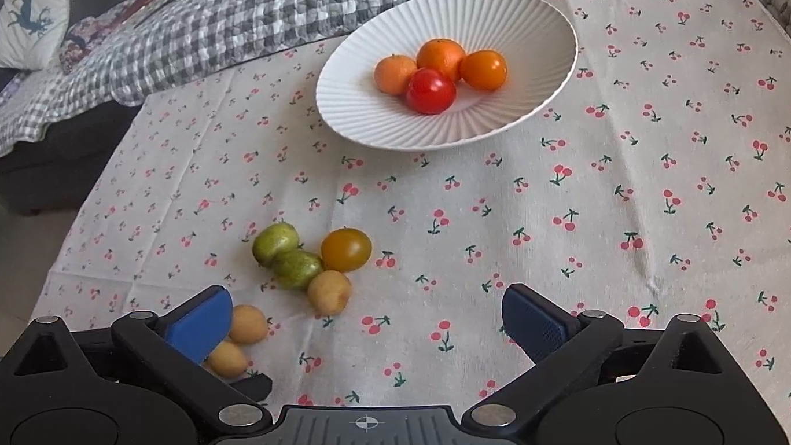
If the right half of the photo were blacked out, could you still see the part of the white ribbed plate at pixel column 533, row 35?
no
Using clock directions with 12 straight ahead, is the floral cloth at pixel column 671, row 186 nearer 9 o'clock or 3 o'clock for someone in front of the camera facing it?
9 o'clock
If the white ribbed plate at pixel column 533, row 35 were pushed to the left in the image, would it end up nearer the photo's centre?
yes
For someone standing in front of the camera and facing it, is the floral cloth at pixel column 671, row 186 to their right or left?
left
